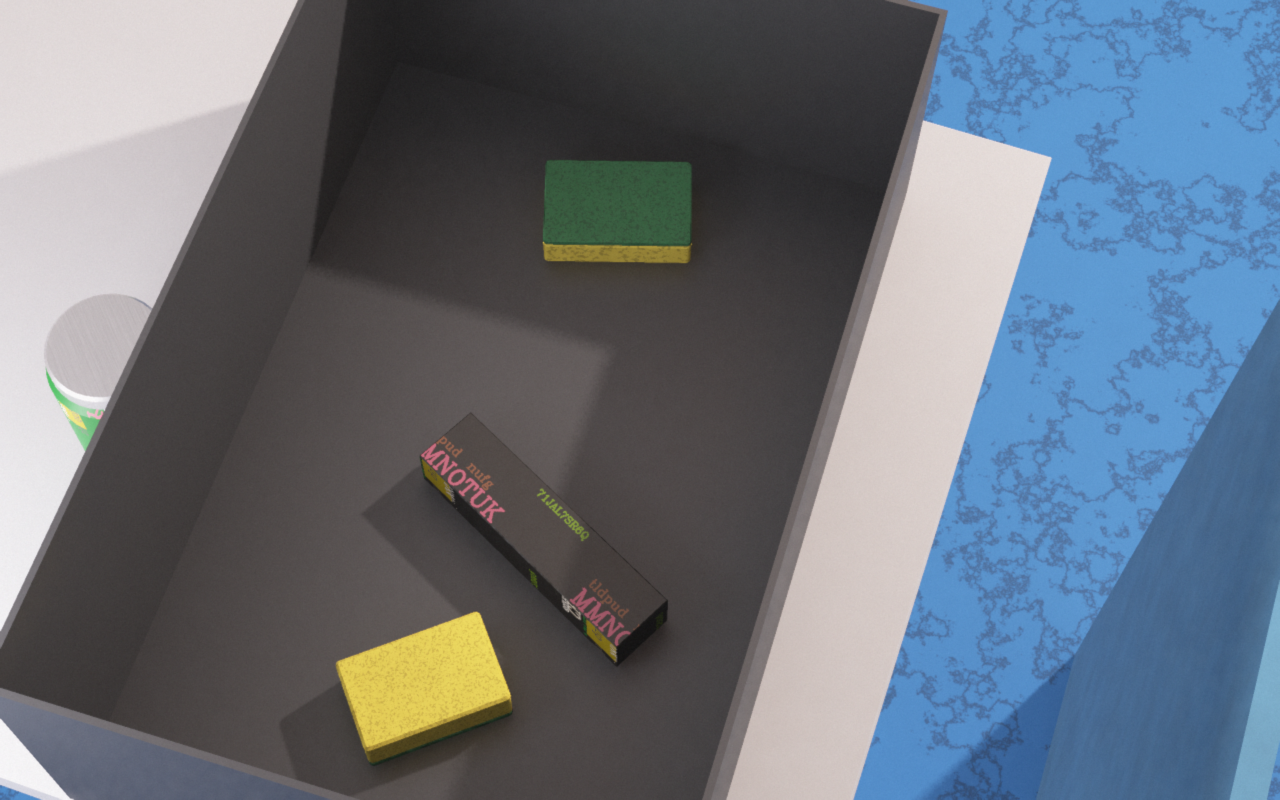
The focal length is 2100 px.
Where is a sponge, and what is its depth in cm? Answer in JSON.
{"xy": [617, 211], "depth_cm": 149.6}
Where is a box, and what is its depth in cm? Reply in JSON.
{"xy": [544, 539], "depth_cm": 137.4}
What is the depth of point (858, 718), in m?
1.365
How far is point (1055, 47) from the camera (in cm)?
274.7
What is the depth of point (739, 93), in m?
1.489
